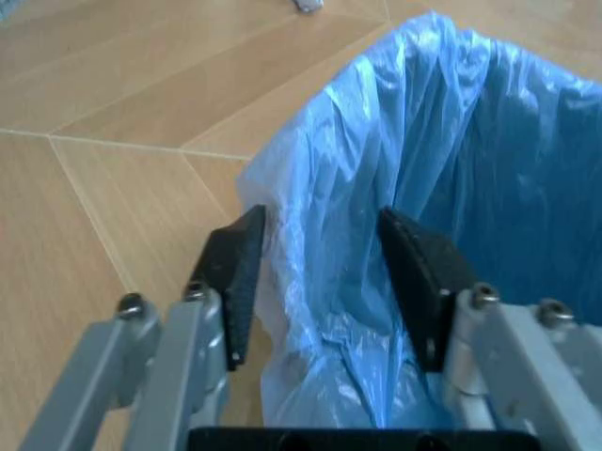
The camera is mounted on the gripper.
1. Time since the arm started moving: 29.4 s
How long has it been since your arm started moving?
29.4 seconds
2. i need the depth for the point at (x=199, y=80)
About 53.2 cm
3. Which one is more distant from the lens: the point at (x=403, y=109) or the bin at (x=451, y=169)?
The bin at (x=451, y=169)
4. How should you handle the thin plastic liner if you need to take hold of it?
Grip it by its rim and lift slowly so the thin plastic doesn't tear.
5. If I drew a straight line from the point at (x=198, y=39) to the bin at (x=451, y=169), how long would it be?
About 53.6 cm
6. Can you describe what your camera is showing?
My two black-tipped gripper fingers are over the edge of a container lined with a thin blue plastic bag, standing on a wood-patterned floor.
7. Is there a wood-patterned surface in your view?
Yes, there is a wood-patterned surface in view.
